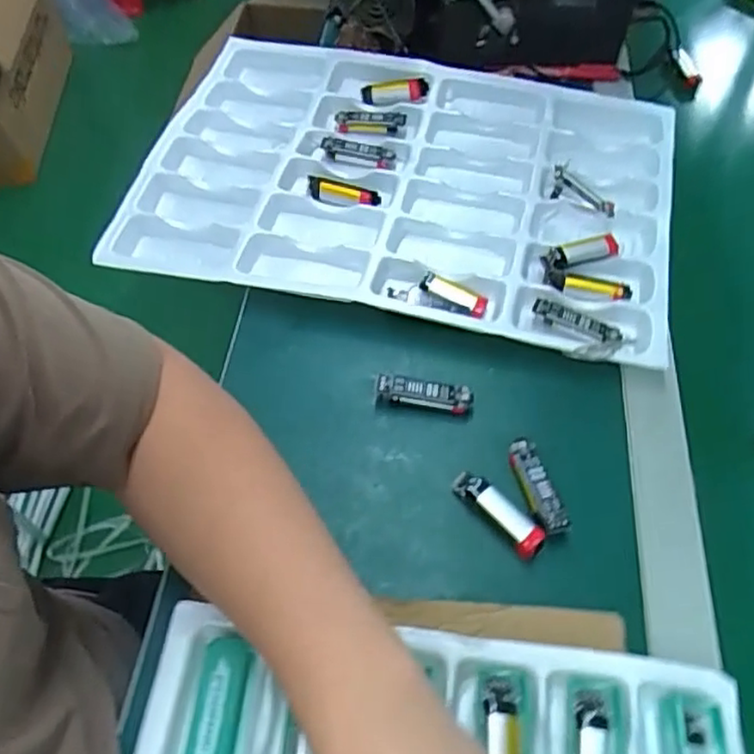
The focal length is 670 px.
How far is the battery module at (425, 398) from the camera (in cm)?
48.5
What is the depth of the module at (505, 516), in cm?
43.7
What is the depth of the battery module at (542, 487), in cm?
44.2
